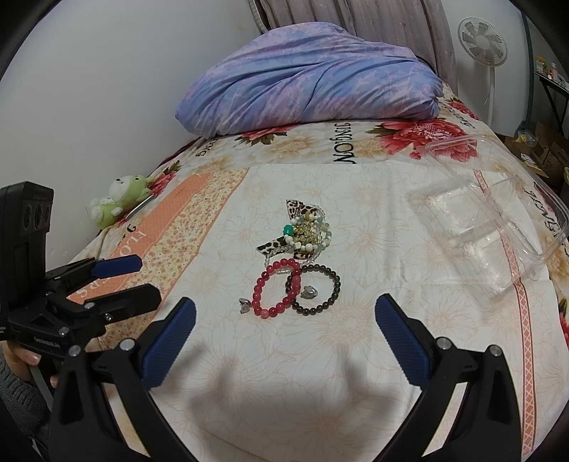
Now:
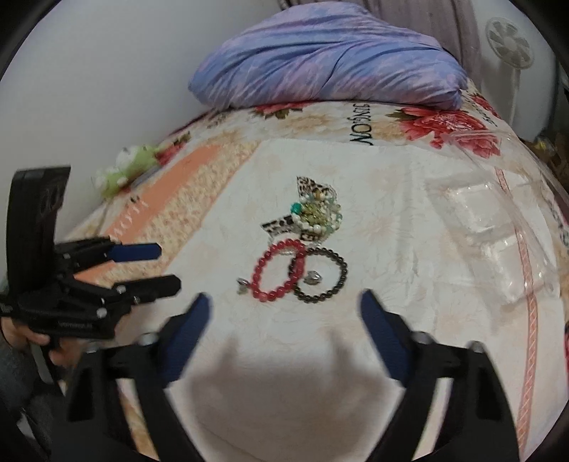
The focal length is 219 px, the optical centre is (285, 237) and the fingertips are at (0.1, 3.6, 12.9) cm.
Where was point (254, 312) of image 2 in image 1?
[257, 329]
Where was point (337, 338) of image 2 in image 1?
[336, 345]
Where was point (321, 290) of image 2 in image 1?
[317, 302]
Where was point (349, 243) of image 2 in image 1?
[339, 258]
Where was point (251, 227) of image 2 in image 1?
[247, 250]
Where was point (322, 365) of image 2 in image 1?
[325, 371]
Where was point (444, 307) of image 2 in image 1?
[433, 306]
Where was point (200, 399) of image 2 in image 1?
[208, 410]
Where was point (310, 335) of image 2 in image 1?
[311, 344]
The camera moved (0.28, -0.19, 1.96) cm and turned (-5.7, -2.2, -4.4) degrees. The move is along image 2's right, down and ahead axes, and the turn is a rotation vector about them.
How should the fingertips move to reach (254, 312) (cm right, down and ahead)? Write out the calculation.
Same point in image 1: (257, 329)
Lens distortion: too large to triangulate
Estimated depth ≈ 21.1 cm
Right of the camera ≈ -3.2 cm
Down from the camera ≈ 7.7 cm
Offset = (right, down, depth) − fingertips = (-3.2, 7.7, 21.1) − (0.1, 3.6, 12.9) = (-3.3, 4.1, 8.2) cm
Would closing now pinch that exact spot? no
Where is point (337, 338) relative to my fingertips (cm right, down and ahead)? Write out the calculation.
Same point in image 1: (336, 345)
Lens distortion: too large to triangulate
Estimated depth ≈ 17.2 cm
Right of the camera ≈ 4.5 cm
Down from the camera ≈ 8.8 cm
Offset = (right, down, depth) − fingertips = (4.5, 8.8, 17.2) − (0.1, 3.6, 12.9) = (4.4, 5.2, 4.3) cm
Would closing now pinch that exact spot? no
